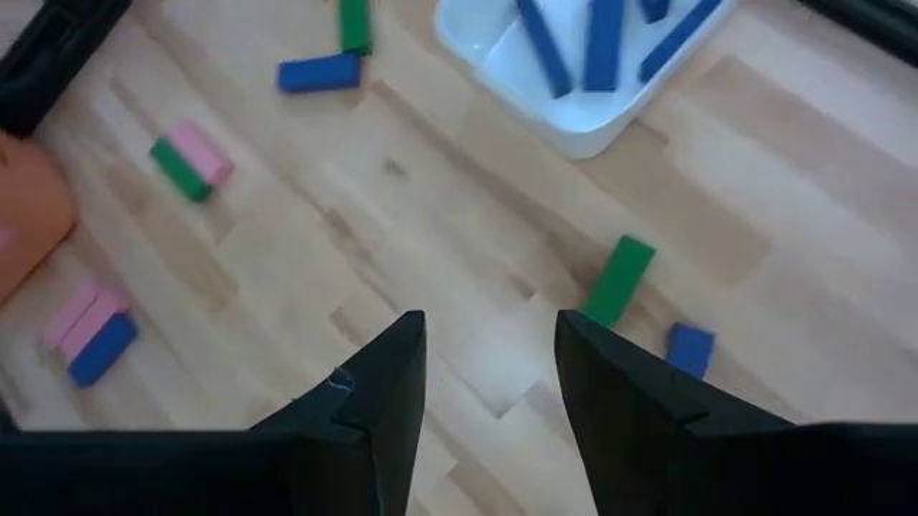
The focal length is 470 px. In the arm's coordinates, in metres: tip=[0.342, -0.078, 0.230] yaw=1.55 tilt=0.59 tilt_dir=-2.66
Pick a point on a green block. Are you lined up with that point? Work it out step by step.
Green block: pixel (633, 255)
Spot straight below the gripper: (574, 327)
Error right in the image: about 0.042 m
Error up in the image: about 0.048 m
Image right, in the arm's axes = (cos(yaw), sin(yaw)) = (cos(1.55), sin(1.55)) = (0.021, 1.000)
Image up, in the arm's axes = (-sin(yaw), cos(yaw)) = (-1.000, 0.021)
Move = error right * image right + error up * image up = 0.042 * (0.021, 1.000) + 0.048 * (-1.000, 0.021) = (-0.047, 0.043) m
Goal = tip + move = (0.342, -0.078) + (-0.047, 0.043) = (0.295, -0.035) m
Distance to move = sqrt((-0.047)^2 + 0.043^2) = 0.064 m
Lined up (within 0.02 m)? 0.064 >= 0.02, so no
